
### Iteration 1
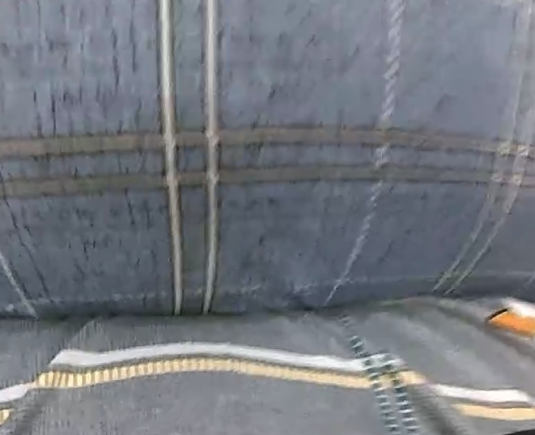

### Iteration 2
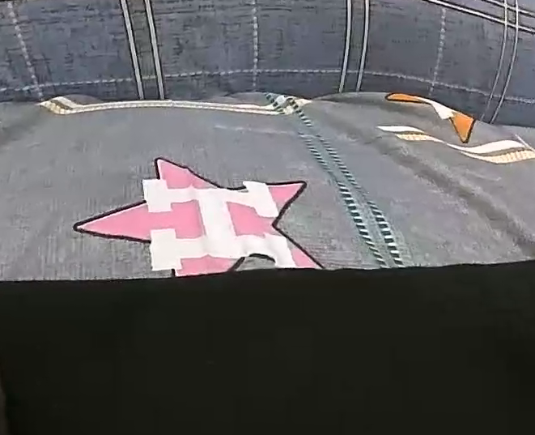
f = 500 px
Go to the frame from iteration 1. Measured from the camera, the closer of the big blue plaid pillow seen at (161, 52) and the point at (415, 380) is the big blue plaid pillow seen at (161, 52).

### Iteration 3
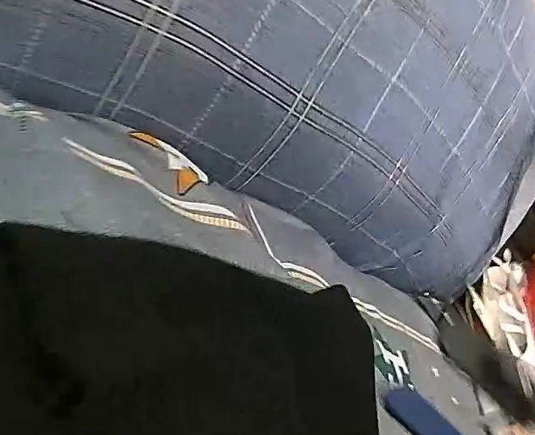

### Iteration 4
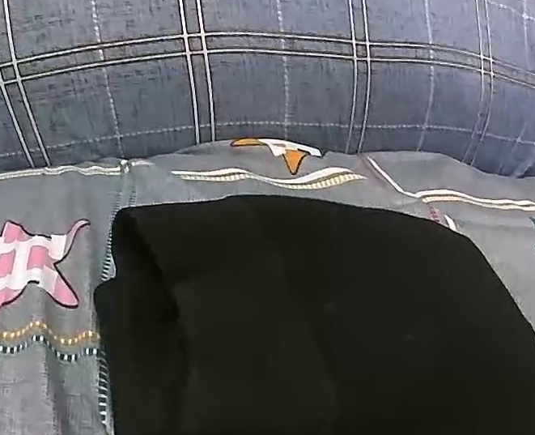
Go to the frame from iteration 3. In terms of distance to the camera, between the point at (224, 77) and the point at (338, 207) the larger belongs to the point at (338, 207).
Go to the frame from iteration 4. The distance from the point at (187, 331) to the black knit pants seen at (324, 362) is 51 millimetres.
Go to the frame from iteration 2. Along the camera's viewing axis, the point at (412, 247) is 209 millimetres out.
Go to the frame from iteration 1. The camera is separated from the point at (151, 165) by 173 millimetres.
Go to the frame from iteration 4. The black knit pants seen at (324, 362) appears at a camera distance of 177 millimetres.
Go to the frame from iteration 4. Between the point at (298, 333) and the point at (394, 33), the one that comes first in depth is the point at (298, 333).
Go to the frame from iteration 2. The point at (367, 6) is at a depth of 340 millimetres.
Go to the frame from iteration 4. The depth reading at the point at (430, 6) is 454 millimetres.
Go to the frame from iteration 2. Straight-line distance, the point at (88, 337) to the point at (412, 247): 138 millimetres.
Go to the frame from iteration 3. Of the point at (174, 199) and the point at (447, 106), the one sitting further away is the point at (447, 106).
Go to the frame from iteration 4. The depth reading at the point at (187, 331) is 177 millimetres.
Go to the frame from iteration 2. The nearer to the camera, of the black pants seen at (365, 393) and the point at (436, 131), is the black pants seen at (365, 393).
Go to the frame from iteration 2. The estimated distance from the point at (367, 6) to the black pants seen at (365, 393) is 293 millimetres.
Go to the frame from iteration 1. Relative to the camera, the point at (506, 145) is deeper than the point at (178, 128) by 53 millimetres.
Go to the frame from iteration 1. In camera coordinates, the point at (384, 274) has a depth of 249 millimetres.
